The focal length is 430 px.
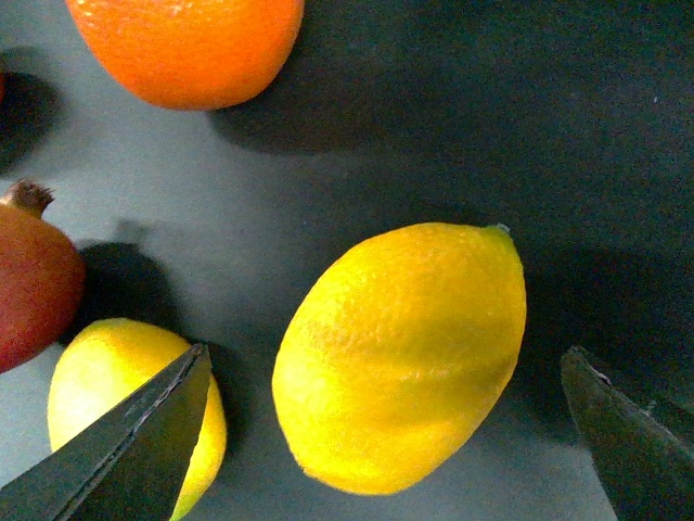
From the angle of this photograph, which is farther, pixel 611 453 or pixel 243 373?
pixel 243 373

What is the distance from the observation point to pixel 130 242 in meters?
0.200

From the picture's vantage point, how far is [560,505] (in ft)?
0.440

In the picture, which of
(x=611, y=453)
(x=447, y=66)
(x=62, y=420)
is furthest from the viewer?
(x=447, y=66)

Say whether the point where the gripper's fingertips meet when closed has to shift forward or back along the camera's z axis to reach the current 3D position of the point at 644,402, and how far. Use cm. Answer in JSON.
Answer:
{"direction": "back", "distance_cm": 2.2}

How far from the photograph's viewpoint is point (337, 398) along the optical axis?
0.329 feet

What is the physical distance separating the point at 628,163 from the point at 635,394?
0.324 feet

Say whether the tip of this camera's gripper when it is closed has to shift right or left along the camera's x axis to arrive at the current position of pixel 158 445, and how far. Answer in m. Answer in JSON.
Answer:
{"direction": "left", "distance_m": 0.042}

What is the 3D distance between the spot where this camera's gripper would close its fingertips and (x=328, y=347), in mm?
13

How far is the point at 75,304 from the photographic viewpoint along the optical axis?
0.177 m

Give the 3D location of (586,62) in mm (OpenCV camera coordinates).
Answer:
(88, -75, 157)

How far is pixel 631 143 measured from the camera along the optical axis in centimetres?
14.8

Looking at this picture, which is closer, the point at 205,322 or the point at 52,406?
the point at 52,406

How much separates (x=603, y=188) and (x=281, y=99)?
0.437 ft

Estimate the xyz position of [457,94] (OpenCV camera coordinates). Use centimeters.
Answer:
(4.3, -6.7, 16.8)

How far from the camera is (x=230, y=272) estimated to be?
183 mm

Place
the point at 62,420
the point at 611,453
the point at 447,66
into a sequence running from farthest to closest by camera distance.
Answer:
1. the point at 447,66
2. the point at 62,420
3. the point at 611,453

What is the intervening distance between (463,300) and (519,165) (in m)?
0.078

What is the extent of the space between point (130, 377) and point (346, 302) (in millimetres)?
84

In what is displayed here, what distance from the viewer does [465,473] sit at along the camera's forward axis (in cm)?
14.3

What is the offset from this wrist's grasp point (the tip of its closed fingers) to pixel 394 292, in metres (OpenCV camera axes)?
(0.003, -0.016, 0.003)

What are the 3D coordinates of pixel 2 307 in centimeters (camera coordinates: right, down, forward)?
(-11.5, 1.4, 14.3)

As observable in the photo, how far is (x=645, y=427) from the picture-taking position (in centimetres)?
7.5

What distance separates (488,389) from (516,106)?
11.0 centimetres

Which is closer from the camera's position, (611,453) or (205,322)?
(611,453)

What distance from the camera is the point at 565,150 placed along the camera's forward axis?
0.504 ft

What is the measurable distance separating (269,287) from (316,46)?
10.7 centimetres
